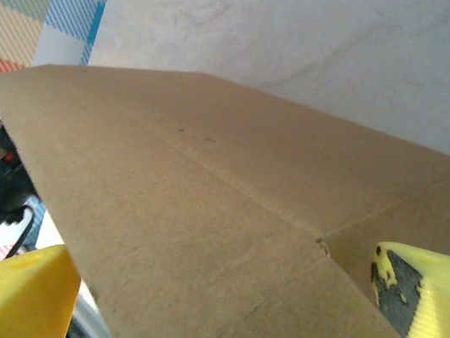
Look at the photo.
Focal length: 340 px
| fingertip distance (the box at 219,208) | 1.6 cm. |
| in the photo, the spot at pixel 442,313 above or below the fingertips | Below. |
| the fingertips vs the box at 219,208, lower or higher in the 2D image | Lower. |
